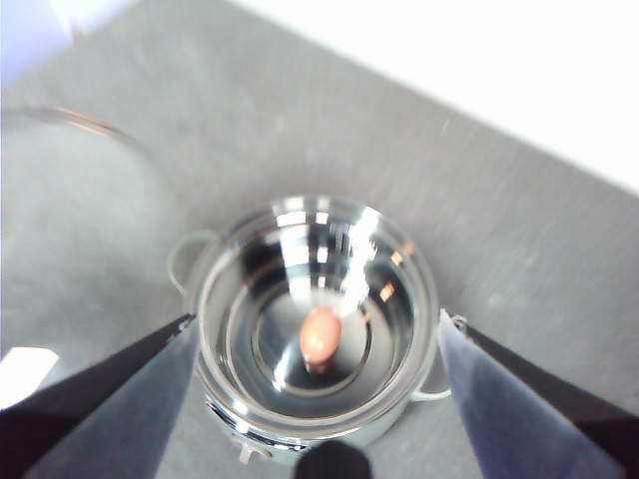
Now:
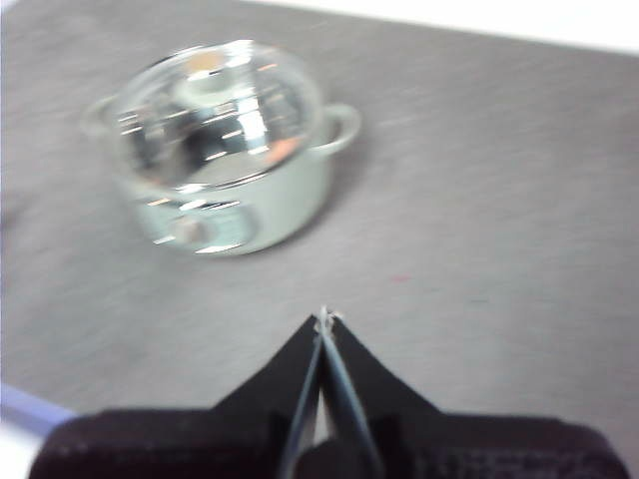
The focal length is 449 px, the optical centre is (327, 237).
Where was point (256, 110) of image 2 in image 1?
[360, 274]
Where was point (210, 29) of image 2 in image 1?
[332, 104]
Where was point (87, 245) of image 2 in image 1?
hidden
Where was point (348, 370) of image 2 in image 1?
on the gripper
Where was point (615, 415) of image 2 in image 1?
out of view
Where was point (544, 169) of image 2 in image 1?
out of view
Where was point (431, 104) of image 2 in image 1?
[565, 288]
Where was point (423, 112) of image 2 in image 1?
[552, 297]
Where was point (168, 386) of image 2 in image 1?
out of view
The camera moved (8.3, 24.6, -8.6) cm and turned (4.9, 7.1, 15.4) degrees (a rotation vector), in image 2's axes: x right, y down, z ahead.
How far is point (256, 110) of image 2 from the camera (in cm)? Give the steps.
Same point in image 1: (360, 274)
Lens distortion: small
Corrected for the turn = (360, 274) rotated by (-4.9, -7.1, -15.4) degrees = (319, 310)
Disparity in y = 310 - 110 = 200 px
Pixels from centre = 310 - 237 = 73 px
Depth = (focal length · move down - pixels from centre · move ahead) / disparity = (449 · 24.6 - 73 · (-8.6)) / 200 = (11045.4 - (-627.8)) / 200 = 11673.2 / 200 = 58.4 cm
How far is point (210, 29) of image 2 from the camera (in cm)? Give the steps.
Same point in image 1: (332, 104)
Lens distortion: small
Corrected for the turn = (332, 104) rotated by (-4.9, -7.1, -15.4) degrees = (247, 154)
Disparity in y = 154 - 29 = 125 px
Pixels from centre = 154 - 237 = -83 px
Depth = (focal length · move down - pixels from centre · move ahead) / disparity = (449 · 24.6 - (-83) · (-8.6)) / 125 = (11045.4 - 713.8) / 125 = 10331.6 / 125 = 82.7 cm
